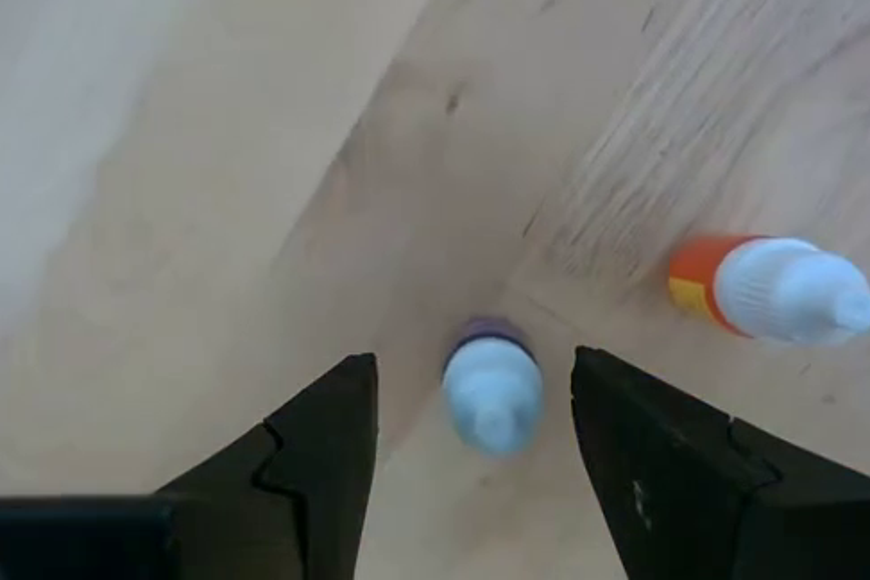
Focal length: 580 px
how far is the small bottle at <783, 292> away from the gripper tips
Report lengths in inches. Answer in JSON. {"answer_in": 2.1}
